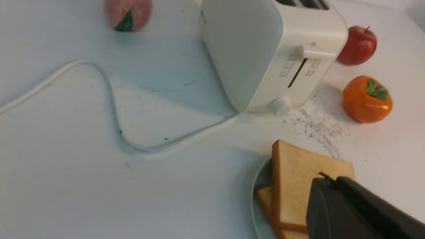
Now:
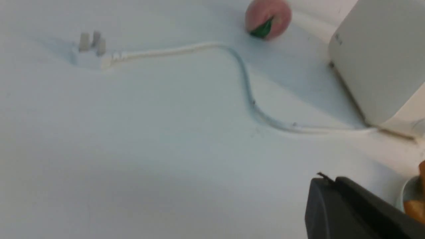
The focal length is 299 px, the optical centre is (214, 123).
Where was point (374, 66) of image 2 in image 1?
[231, 56]
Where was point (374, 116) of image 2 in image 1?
[237, 103]
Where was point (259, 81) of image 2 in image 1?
[127, 94]
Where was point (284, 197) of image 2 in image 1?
[153, 225]
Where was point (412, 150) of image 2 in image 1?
[275, 120]
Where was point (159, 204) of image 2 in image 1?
out of view
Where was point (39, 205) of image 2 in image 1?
out of view
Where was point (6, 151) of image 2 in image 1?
out of view
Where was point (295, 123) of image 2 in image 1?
[165, 136]
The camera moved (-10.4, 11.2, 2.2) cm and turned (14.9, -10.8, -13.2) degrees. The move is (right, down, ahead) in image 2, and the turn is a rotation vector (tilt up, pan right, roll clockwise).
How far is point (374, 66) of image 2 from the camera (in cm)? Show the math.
In image 1: (231, 56)
Lens distortion: small
Without the rotation = (231, 56) rotated by (-14.9, 10.8, 13.2) degrees = (294, 146)
Shift in x = 294 - 374 = -80 px
Pixels from centre = 294 - 214 = 80 px
Depth = (focal length * move right - pixels from centre * move ahead) / shift = (299 * (-10.4) - 80 * 2.2) / (-80) = (-3109.6 - 176) / (-80) = -3285.6 / (-80) = 41.1 cm
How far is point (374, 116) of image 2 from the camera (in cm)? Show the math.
In image 1: (237, 103)
Lens distortion: small
Without the rotation = (237, 103) rotated by (-14.9, 10.8, 13.2) degrees = (291, 195)
Shift in x = 291 - 374 = -83 px
Pixels from centre = 291 - 214 = 77 px
Depth = (focal length * move right - pixels from centre * move ahead) / shift = (299 * (-10.4) - 77 * 2.2) / (-83) = (-3109.6 - 169.4) / (-83) = -3279 / (-83) = 39.5 cm
